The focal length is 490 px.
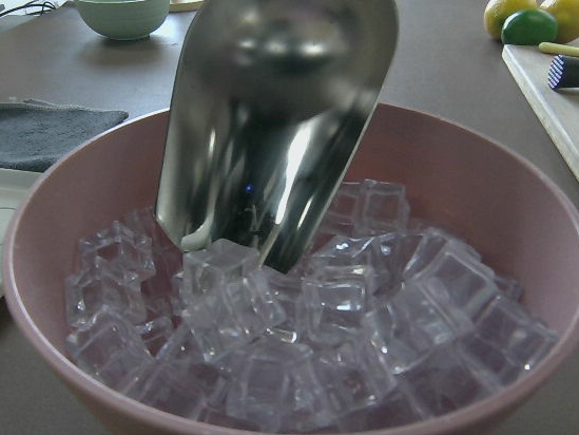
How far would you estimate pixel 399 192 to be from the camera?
0.242 m

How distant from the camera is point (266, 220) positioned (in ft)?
0.633

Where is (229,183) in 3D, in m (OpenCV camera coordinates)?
(-0.024, -0.014, 0.197)

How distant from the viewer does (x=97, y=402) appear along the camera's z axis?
113mm

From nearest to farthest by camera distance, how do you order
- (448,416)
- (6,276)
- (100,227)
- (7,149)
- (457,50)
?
(448,416), (6,276), (100,227), (7,149), (457,50)

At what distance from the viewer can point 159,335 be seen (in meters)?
0.192

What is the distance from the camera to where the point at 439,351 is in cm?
14.6

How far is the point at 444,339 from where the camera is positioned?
0.150 m

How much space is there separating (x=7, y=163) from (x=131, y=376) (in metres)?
0.293

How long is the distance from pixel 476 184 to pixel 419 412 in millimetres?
125

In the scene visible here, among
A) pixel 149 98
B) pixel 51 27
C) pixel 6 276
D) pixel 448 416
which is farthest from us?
pixel 51 27

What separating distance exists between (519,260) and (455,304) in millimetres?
58

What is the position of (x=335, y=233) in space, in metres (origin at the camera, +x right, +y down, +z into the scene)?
(0.022, 0.008, 0.233)

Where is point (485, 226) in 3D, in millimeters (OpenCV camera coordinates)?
(88, 4, 224)

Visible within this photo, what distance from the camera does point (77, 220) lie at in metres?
0.207

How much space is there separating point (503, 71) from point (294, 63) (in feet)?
1.563

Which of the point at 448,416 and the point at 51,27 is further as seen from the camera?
the point at 51,27

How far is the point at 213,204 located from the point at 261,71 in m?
0.057

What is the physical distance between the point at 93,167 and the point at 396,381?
0.511ft

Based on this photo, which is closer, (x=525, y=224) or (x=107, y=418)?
(x=107, y=418)

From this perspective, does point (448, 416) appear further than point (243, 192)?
No

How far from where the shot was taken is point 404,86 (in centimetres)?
54.5

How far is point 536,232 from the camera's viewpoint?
195 mm
